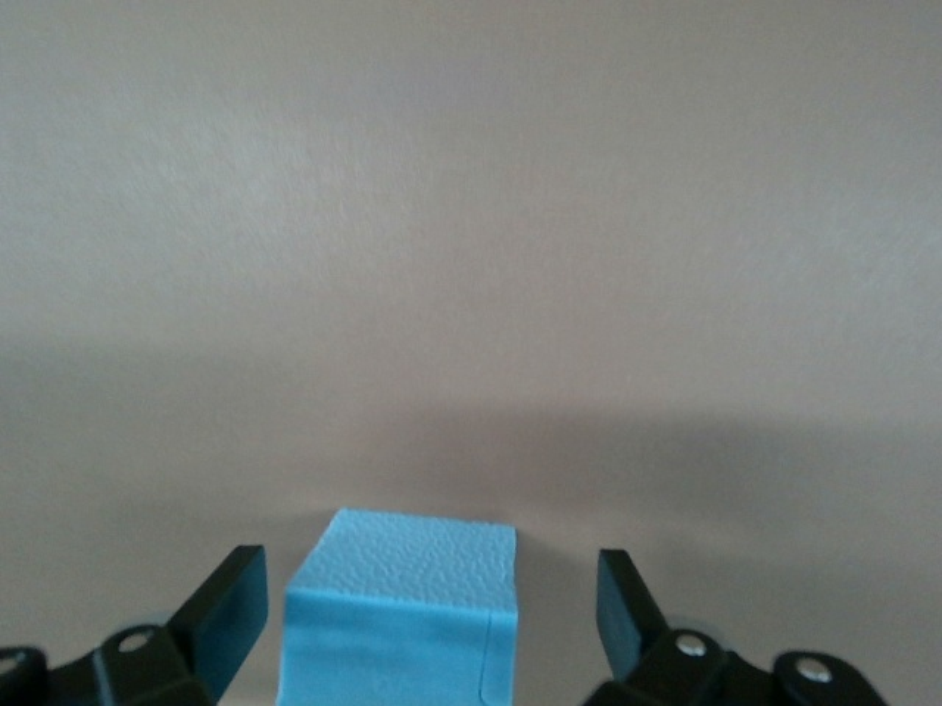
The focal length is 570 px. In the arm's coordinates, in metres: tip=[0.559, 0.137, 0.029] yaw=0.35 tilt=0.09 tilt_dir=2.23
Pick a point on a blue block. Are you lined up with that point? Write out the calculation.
Blue block: at (401, 603)
Going straight down, the gripper lands at: (437, 562)
Gap right in the image ≈ -0.006 m
Gap up in the image ≈ 0.000 m
Image right, in the arm's axes = (cos(yaw), sin(yaw)) = (cos(0.35), sin(0.35)) = (0.939, 0.343)
Image up, in the arm's axes = (-sin(yaw), cos(yaw)) = (-0.343, 0.939)
Move = gap right × image right + gap up × image up = -0.006 × (0.939, 0.343) + 0.000 × (-0.343, 0.939) = (-0.006, -0.002) m
Target = tip + move = (0.559, 0.137) + (-0.006, -0.002) = (0.553, 0.135) m
Length of the move = √((-0.006)² + (-0.002)²) = 0.006 m
Lined up (within 0.02 m)? 0.006 < 0.02, so yes
